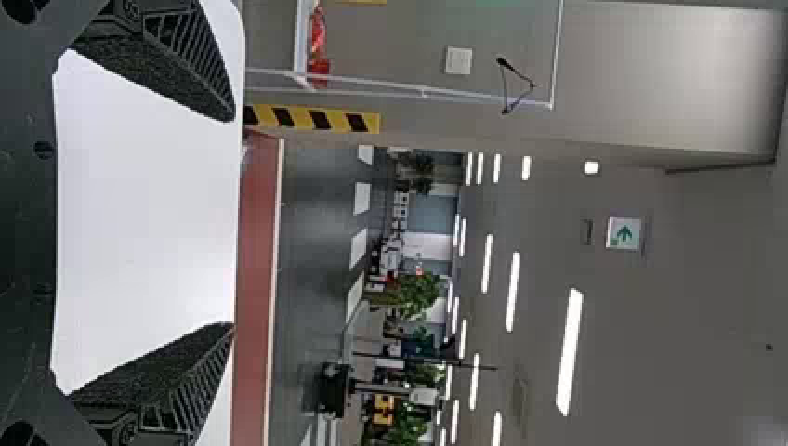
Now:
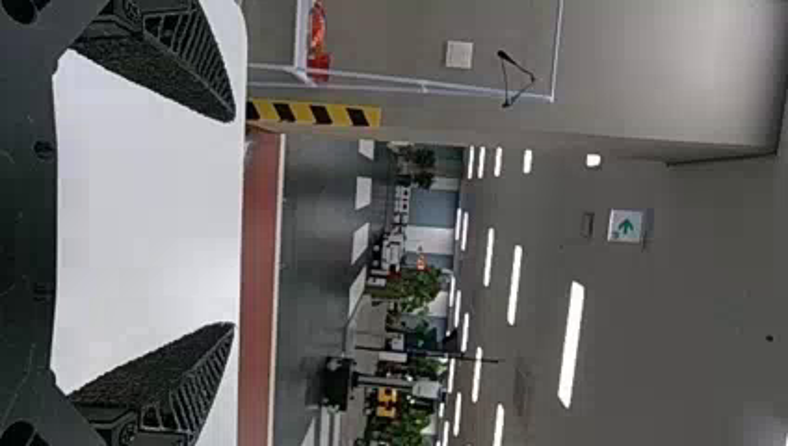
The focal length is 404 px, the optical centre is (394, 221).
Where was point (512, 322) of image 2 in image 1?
[510, 329]
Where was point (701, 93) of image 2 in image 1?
[699, 102]
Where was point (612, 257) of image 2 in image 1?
[611, 264]
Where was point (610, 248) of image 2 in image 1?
[609, 255]
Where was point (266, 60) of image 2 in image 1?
[265, 65]
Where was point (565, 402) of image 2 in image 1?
[564, 409]
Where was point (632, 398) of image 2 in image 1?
[631, 407]
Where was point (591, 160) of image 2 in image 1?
[590, 167]
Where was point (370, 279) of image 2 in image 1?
[368, 285]
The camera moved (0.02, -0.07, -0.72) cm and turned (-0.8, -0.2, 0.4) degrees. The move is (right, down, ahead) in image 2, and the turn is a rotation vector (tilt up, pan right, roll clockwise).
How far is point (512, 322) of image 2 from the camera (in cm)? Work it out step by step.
Match in image 1: (510, 329)
Lens distortion: small
Without the rotation = (510, 329) rotated by (0.8, 0.2, -0.4) degrees = (512, 322)
Shift in x = 512 - 512 = 0 px, too small to triangulate
Estimated depth: about 640.5 cm
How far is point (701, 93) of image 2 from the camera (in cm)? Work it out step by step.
Match in image 1: (699, 102)
Lens distortion: small
Without the rotation = (699, 102) rotated by (0.8, 0.2, -0.4) degrees = (702, 93)
Shift in x = 702 - 701 = 1 px, too small to triangulate
Estimated depth: about 187.8 cm
